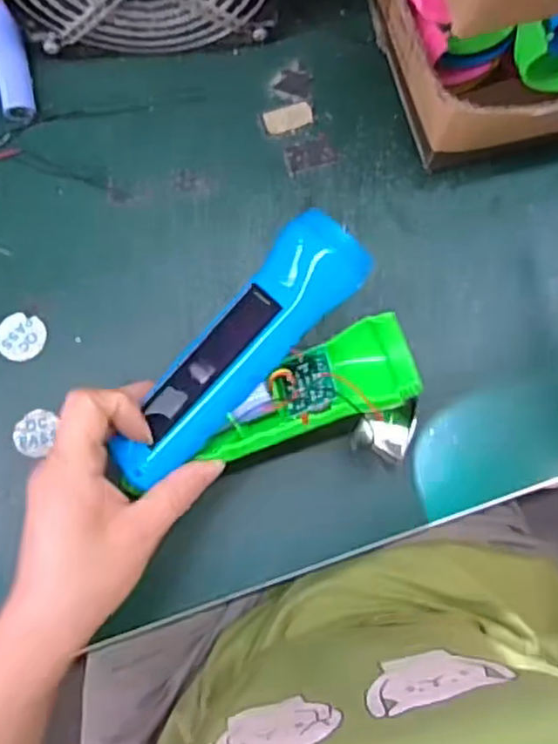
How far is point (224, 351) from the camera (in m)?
0.32
